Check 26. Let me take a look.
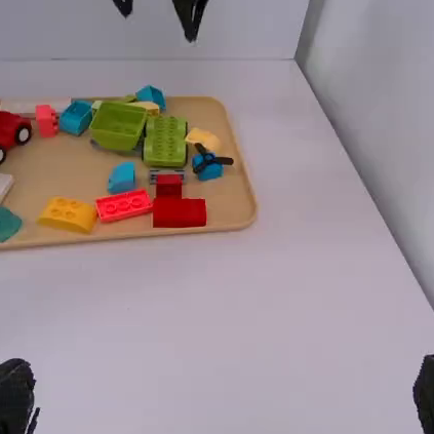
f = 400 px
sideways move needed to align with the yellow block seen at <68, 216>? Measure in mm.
I need to move sideways to line up with the yellow block seen at <68, 216>, and the move is 182 millimetres to the left.

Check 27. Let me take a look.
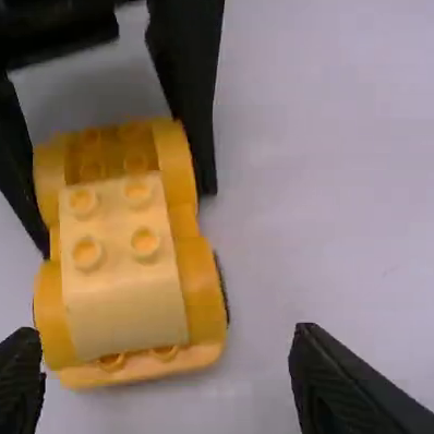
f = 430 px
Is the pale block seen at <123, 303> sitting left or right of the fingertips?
Relative to my fingers, the pale block seen at <123, 303> is on my left.

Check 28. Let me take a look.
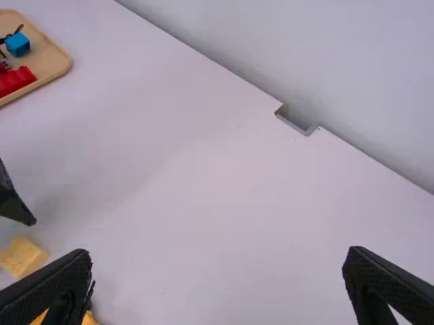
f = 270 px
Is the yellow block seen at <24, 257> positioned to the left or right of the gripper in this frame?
To reach the yellow block seen at <24, 257>, the hand has to go left.

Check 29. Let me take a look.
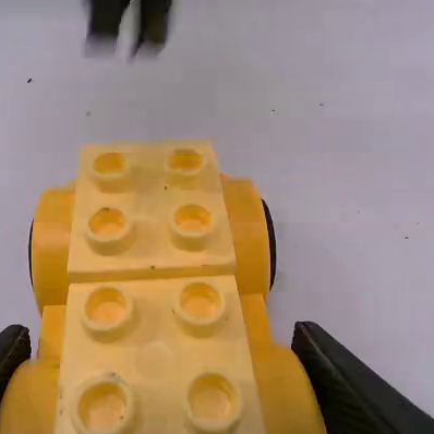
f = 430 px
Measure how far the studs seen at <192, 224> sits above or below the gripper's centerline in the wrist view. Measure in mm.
In gripper coordinates, the vertical delta from the gripper's pointing axis to the studs seen at <192, 224> is 30 millimetres up.

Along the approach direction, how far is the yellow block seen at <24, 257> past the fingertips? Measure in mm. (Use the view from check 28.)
Along the tool axis, the yellow block seen at <24, 257> sits beyond the tool tip by 138 millimetres.

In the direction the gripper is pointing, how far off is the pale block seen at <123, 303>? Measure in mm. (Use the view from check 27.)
Along the tool axis, the pale block seen at <123, 303> sits beyond the tool tip by 23 millimetres.

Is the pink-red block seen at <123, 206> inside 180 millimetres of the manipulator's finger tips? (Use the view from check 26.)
no

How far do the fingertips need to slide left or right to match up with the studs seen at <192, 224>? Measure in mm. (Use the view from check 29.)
Seen from the wrist camera, the studs seen at <192, 224> are offset from the fingertips by 5 millimetres to the right.

